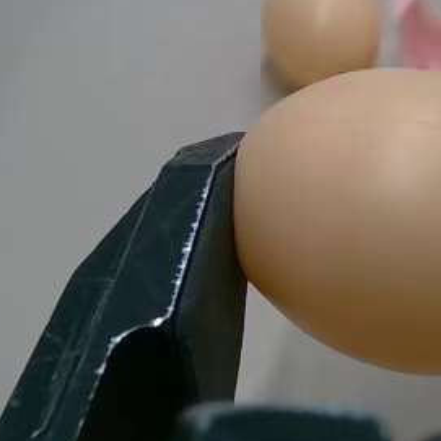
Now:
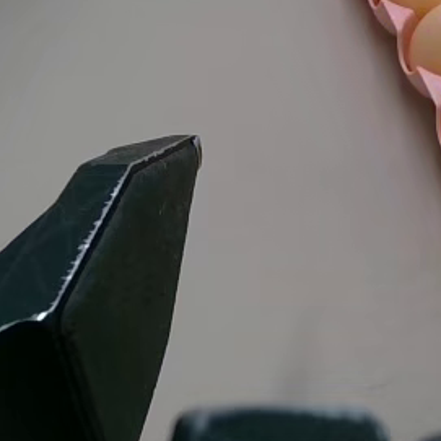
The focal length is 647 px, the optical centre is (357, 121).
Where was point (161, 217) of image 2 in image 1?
on the gripper
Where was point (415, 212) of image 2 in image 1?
out of view
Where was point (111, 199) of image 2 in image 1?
on the gripper
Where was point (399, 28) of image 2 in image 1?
out of view
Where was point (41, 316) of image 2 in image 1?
on the gripper
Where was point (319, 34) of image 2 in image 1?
hidden
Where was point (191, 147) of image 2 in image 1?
on the gripper
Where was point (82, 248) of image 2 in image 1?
on the gripper
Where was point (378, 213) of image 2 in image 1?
out of view
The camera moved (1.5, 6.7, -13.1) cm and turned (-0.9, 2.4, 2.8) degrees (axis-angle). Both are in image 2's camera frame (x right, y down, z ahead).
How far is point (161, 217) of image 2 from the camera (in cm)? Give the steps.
Same point in image 1: it moves with the camera, so can't triangulate
Estimated depth ≈ 8.4 cm
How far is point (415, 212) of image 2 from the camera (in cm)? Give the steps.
Same point in image 1: out of view, so can't triangulate
Estimated depth ≈ 26.5 cm
